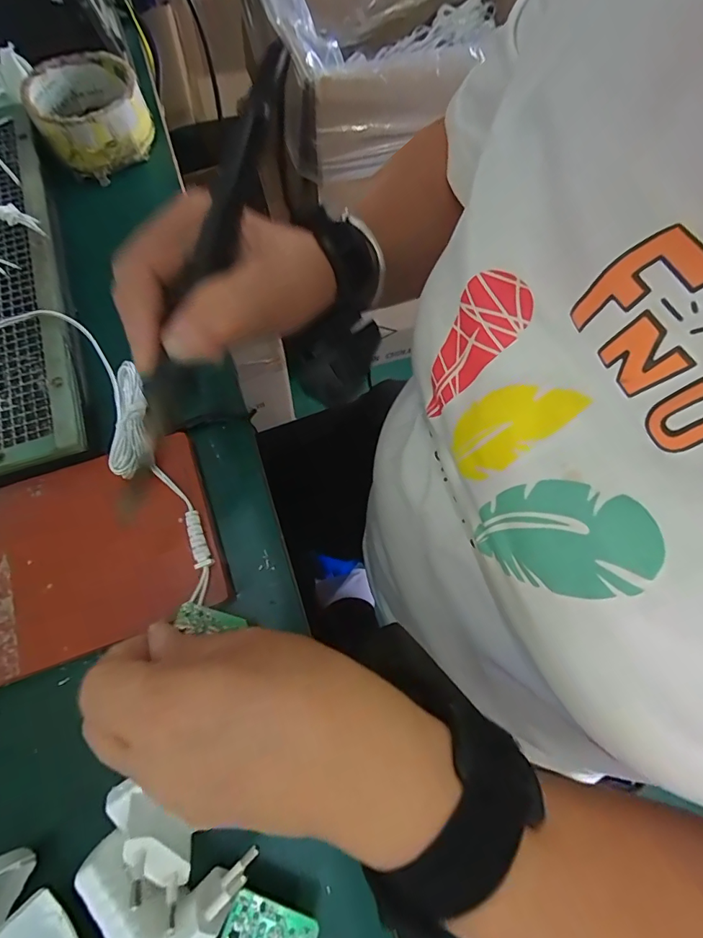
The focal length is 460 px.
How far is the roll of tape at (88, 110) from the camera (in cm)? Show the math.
Edges: (58, 57), (127, 167)
Physical size ≈ 10.0 cm
Apparent size = sqrt((127 - 58)^2 + (167 - 57)^2) = 130 px
Depth = focal length * physical size / apparent size = 460 * 10.0 / 130 = 35.4 cm
